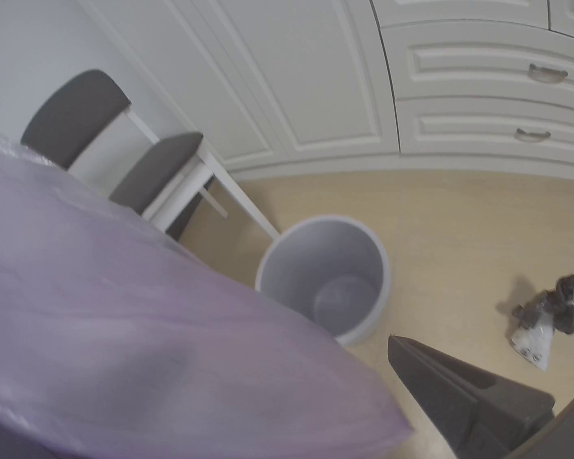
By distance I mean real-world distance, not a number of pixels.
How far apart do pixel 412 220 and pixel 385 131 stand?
272 millimetres

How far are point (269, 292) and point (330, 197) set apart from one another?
17.98 inches

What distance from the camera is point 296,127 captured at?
2.188ft

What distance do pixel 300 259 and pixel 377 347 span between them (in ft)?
0.895

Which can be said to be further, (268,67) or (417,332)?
(268,67)

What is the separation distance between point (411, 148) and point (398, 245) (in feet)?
0.997

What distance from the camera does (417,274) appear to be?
18.44 inches

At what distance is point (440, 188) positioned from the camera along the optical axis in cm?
56.1

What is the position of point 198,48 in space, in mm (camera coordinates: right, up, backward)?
(-262, 542, -486)

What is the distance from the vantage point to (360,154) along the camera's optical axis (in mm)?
671

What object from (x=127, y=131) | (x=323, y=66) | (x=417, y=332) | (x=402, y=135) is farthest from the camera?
(x=127, y=131)

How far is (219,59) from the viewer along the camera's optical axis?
511 mm

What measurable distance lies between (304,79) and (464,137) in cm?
47.7

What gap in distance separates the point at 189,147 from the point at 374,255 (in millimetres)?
403

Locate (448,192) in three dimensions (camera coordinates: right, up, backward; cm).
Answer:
(48.6, 11.4, -53.9)

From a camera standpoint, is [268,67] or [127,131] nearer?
[268,67]

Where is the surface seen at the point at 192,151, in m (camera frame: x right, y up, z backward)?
(-0.187, 0.156, -0.387)

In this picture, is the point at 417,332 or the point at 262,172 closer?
the point at 417,332

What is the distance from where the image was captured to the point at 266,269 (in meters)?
0.393

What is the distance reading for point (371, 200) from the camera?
65.1 cm

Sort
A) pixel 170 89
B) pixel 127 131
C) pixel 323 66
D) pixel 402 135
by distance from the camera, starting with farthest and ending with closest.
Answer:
pixel 127 131
pixel 170 89
pixel 402 135
pixel 323 66

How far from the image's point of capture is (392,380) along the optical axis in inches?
14.58

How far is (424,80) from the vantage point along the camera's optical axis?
1.266ft
